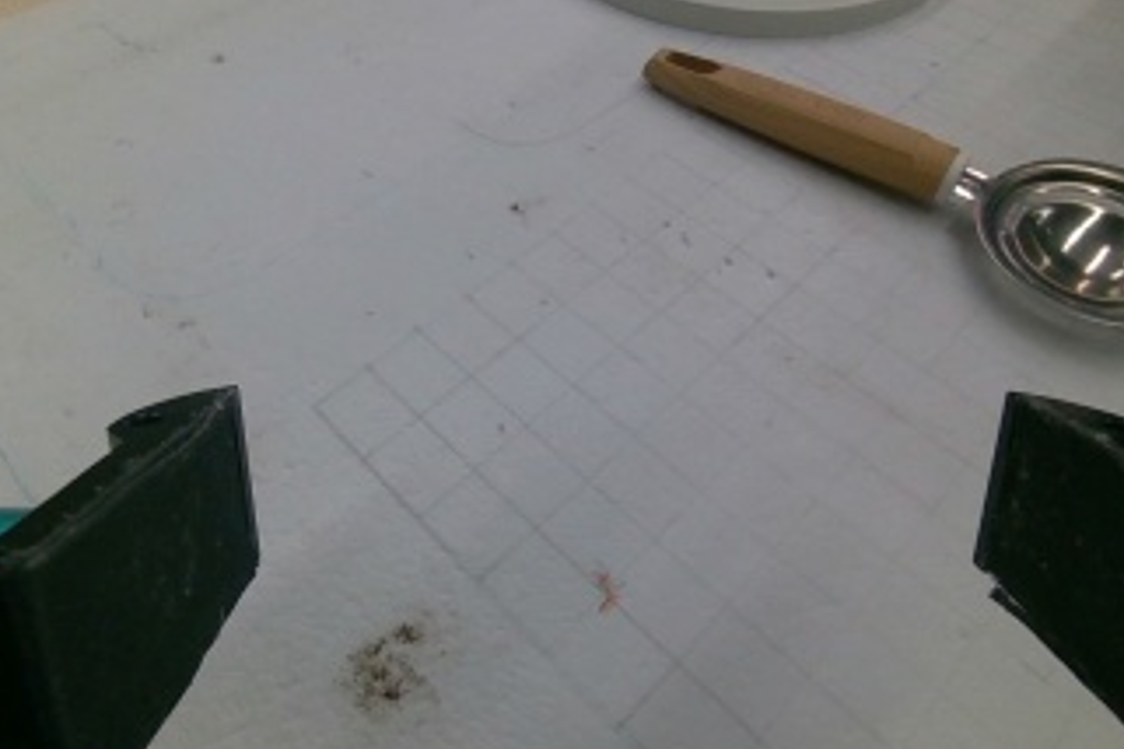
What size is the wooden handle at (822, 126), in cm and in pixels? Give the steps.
True span ≈ 11.5 cm
Edges: (653, 59), (945, 176)
Apparent span = sqrt((945 - 653)^2 + (176 - 59)^2) = 315 px
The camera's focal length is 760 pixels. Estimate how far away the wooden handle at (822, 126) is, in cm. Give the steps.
Depth = focal length * true span / apparent span = 760 * 11.5 / 315 = 27.7 cm
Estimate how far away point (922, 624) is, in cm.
18.5
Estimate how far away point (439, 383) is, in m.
0.224
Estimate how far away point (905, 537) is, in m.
0.197
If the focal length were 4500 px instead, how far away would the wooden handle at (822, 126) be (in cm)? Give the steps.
Depth = focal length * true span / apparent span = 4500 * 11.5 / 315 = 164.3 cm
